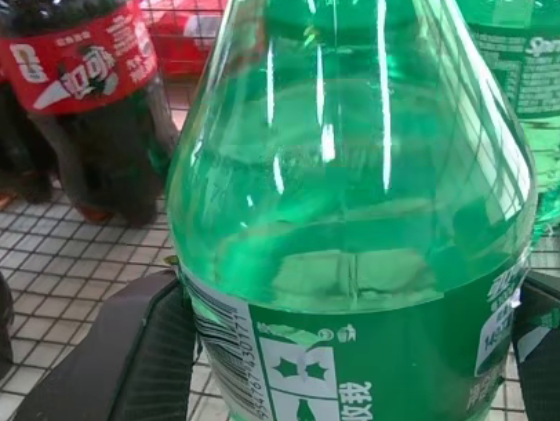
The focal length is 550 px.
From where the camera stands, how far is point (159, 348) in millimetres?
76

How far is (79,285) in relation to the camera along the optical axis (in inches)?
10.40

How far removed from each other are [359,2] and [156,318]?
5.1cm

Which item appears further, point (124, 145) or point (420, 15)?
point (124, 145)

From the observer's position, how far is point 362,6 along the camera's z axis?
73 mm

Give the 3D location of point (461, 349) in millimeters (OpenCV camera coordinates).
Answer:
(26, 20, 75)

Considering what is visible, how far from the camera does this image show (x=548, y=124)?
197 millimetres

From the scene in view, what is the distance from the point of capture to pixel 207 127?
80 millimetres

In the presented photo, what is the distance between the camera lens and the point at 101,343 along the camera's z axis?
0.231 feet

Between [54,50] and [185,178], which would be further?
[54,50]

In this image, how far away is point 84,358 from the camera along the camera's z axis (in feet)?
0.221

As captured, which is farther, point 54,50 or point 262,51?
point 54,50

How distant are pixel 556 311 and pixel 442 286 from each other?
23 mm

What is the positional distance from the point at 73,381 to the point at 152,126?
21.5 cm

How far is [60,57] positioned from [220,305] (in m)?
0.184

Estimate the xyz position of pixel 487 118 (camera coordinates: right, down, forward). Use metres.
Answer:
(0.029, -0.013, 0.077)

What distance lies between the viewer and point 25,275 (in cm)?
27.2
